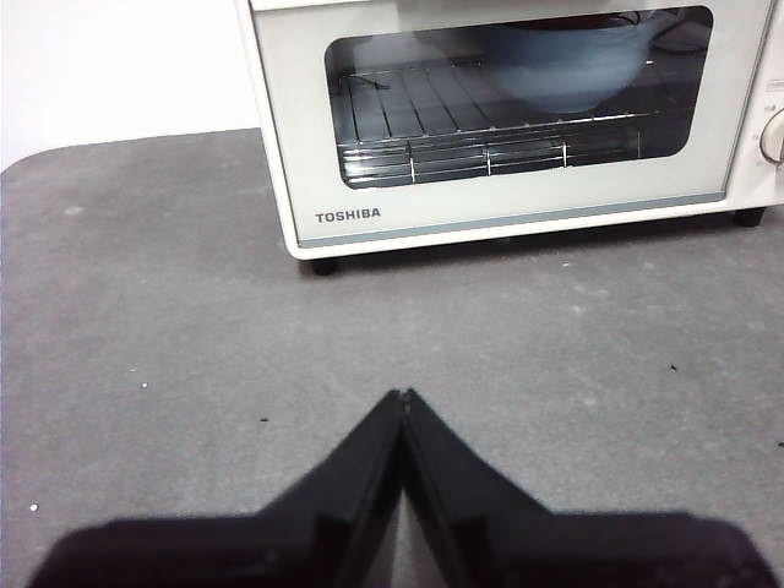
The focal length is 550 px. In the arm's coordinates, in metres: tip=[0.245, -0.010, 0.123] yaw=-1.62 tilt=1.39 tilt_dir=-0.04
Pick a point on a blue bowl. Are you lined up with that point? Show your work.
Blue bowl: pixel (561, 60)
Spot straight below the gripper: below the image
Offset right in the image ≈ 0.093 m
Offset up in the image ≈ 0.252 m
Image right, in the arm's axes = (cos(yaw), sin(yaw)) = (cos(-1.62), sin(-1.62)) = (-0.049, -0.999)
Image up, in the arm's axes = (-sin(yaw), cos(yaw)) = (0.999, -0.049)
Move = offset right × image right + offset up × image up = 0.093 × (-0.049, -0.999) + 0.252 × (0.999, -0.049) = (0.247, -0.105) m
Goal = tip + move = (0.245, -0.010) + (0.247, -0.105) = (0.492, -0.115) m
Length of the move = √(0.247² + (-0.105)²) = 0.268 m
Lined up (within 0.02 m)? 0.268 ≥ 0.02, so no
